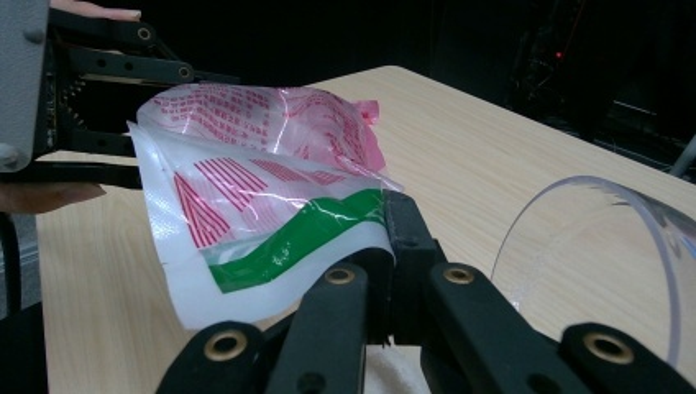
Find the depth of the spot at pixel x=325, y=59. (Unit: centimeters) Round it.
Roughly 150 centimeters
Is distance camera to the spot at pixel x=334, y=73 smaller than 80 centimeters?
No
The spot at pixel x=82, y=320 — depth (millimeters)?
Roughly 261 millimeters
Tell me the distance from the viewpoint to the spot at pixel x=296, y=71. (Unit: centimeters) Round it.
Roughly 143 centimeters
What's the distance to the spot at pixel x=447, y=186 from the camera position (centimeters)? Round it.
Roughly 39 centimeters
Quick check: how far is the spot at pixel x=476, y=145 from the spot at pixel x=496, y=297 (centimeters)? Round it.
Roughly 43 centimeters
